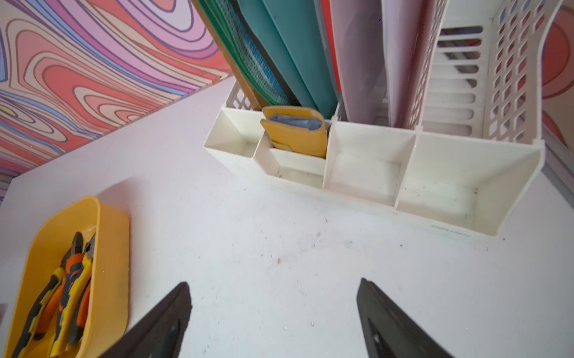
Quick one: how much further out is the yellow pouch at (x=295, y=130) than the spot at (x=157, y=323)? Approx. 14.5 centimetres.
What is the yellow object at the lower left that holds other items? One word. Bin
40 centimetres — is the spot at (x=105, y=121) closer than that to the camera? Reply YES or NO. NO.
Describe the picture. Two dark gripper fingers reach over a white tabletop with a white organizer holding folders and a small yellow item, a yellow bin of orange, yellow and black objects, and a colourful swirl pattern behind.
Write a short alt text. A white desk organizer with folders stands on a white table against a swirly patterned backdrop.
